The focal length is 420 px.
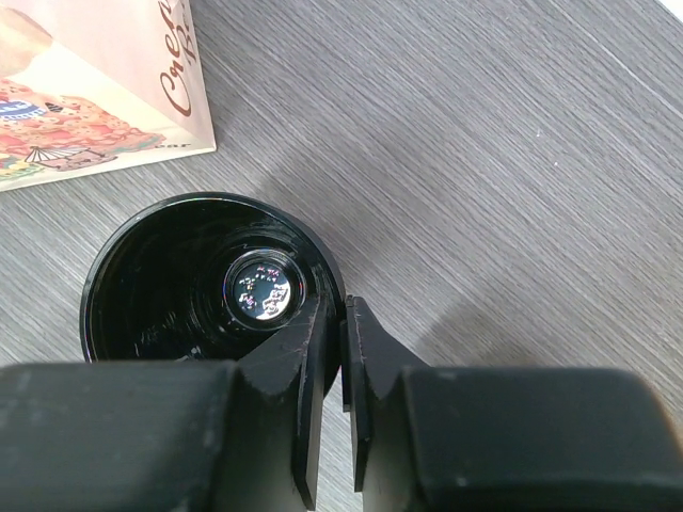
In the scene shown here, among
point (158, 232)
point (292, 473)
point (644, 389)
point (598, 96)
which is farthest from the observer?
point (598, 96)

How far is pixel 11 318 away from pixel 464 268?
29.7cm

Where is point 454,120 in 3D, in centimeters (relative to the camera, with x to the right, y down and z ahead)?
(6.9, -8.4, 25.9)

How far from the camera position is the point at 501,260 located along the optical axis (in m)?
0.26

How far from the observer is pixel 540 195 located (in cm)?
26.0

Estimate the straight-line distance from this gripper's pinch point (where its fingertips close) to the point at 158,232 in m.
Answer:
0.07

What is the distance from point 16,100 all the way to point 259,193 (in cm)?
13.0

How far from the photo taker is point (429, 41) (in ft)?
0.84

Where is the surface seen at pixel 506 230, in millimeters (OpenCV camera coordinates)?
(102, -15, 262)

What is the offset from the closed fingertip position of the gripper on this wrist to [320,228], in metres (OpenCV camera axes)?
(-0.011, -0.035, 0.115)

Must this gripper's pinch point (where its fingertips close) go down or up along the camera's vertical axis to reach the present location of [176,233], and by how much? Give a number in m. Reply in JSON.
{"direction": "up", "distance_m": 0.027}

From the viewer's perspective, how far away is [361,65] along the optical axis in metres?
0.26

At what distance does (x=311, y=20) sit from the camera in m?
0.26

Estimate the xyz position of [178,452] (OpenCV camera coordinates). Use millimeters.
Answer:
(-12, 15, 31)

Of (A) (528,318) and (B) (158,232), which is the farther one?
(A) (528,318)

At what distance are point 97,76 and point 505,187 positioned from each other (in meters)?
0.22

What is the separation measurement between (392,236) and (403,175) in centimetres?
3.9

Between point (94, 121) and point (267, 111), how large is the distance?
0.10 meters

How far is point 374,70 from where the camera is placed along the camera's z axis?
0.849 ft

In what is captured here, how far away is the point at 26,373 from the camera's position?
0.03 metres

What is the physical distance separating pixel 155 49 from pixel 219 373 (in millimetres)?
202

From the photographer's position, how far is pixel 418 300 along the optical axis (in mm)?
265

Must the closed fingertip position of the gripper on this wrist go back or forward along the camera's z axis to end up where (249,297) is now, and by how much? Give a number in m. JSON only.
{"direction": "forward", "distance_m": 0.071}

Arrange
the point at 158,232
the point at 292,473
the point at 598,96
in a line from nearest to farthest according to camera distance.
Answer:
the point at 292,473 < the point at 158,232 < the point at 598,96

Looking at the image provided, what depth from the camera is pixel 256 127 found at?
0.860 feet

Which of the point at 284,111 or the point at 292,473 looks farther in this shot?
the point at 284,111

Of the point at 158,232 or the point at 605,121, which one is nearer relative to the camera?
the point at 158,232
